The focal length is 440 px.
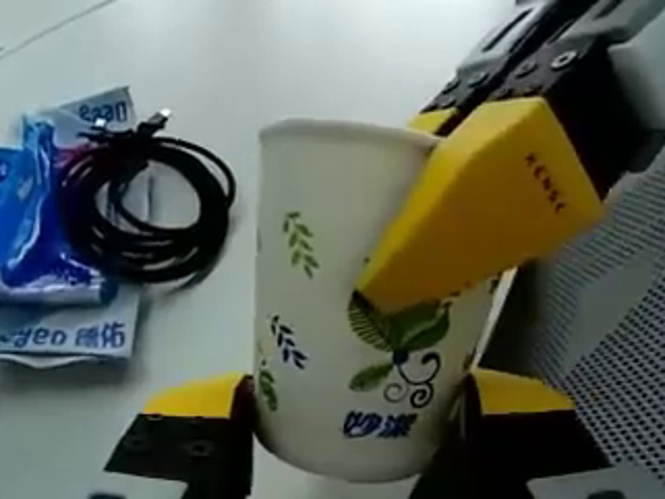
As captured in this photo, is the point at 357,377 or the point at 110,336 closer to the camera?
the point at 357,377

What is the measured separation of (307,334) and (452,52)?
40.0cm

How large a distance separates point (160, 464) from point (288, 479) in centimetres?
12.2

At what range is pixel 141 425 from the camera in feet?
0.26

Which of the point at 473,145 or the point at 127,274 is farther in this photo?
the point at 127,274

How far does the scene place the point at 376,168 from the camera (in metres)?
0.08

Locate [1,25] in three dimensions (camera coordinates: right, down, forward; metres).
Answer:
(-0.483, -0.290, 0.426)

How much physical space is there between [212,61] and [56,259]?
0.25 meters

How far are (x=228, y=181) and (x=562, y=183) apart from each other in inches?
8.51

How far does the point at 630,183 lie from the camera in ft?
0.64

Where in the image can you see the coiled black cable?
(141,195)

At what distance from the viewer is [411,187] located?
83 mm

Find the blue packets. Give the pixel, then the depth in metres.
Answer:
(23,235), 0.192 metres

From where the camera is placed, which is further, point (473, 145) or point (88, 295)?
point (88, 295)

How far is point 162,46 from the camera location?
0.38 m

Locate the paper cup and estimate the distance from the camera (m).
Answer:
(328,330), 0.089 m

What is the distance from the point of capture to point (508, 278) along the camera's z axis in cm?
24.3

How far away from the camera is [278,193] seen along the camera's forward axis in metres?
0.09

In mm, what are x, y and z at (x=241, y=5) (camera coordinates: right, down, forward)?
(-112, -281, 447)

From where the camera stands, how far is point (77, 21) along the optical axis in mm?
420
